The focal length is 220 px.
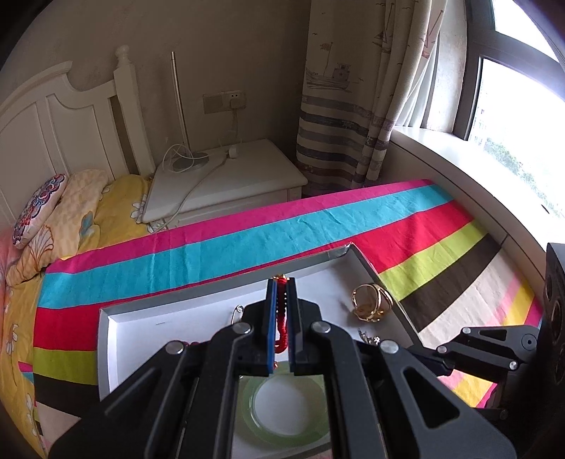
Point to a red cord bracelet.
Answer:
(281, 318)

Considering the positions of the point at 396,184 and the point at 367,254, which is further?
the point at 396,184

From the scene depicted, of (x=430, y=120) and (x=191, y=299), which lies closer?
(x=191, y=299)

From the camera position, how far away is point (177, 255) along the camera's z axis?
259 millimetres

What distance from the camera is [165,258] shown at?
0.26m

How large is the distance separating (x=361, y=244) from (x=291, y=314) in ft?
0.70

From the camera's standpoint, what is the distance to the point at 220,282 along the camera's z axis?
200 mm

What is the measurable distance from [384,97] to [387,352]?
544 millimetres

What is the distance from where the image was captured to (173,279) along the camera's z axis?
233 millimetres

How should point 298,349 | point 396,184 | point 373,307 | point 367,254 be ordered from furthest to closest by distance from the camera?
point 396,184, point 367,254, point 373,307, point 298,349

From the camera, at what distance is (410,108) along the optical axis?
0.46m

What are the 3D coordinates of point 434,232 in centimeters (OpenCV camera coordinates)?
(24.8, 0.1, 28.9)

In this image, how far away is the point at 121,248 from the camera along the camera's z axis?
0.863 feet

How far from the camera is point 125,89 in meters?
0.52

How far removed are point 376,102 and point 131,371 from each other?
69.2 cm

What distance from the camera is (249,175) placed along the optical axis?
683mm

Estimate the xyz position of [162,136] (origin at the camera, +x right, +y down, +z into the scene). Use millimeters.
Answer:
(-497, -403, 748)

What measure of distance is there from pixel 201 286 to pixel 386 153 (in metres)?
0.57

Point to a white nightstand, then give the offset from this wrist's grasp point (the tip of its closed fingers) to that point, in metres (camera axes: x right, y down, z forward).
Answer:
[226,177], offset (-0.179, -0.215, 0.547)
